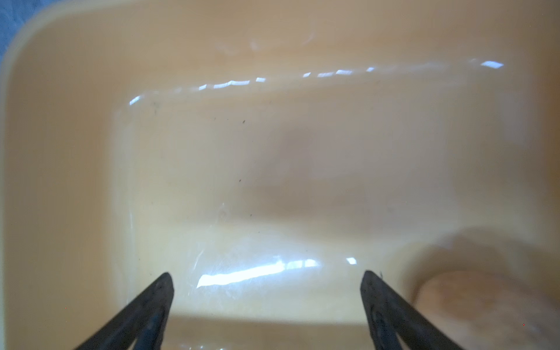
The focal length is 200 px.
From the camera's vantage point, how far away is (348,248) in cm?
15.1

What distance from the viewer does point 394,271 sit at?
0.480 ft

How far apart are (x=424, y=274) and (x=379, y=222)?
0.046m

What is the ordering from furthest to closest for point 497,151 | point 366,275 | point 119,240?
1. point 119,240
2. point 497,151
3. point 366,275

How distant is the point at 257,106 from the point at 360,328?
178 millimetres

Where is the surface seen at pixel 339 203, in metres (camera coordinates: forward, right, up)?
(0.152, 0.055, -0.022)

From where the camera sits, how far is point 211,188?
0.162 m

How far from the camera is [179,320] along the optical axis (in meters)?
0.165

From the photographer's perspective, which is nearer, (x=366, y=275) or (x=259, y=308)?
(x=366, y=275)

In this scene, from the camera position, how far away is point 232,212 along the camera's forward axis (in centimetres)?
16.1

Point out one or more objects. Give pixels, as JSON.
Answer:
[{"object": "yellow rectangular tray", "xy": [60, 152]}]

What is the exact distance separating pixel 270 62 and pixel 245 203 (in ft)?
0.342

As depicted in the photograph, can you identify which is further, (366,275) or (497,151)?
(497,151)

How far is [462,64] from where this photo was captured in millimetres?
139

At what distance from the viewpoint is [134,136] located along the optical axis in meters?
0.165

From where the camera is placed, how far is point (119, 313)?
2.73 inches

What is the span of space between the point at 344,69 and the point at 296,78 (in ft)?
0.121

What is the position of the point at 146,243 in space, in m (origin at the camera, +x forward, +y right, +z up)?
(0.168, -0.105, -0.057)
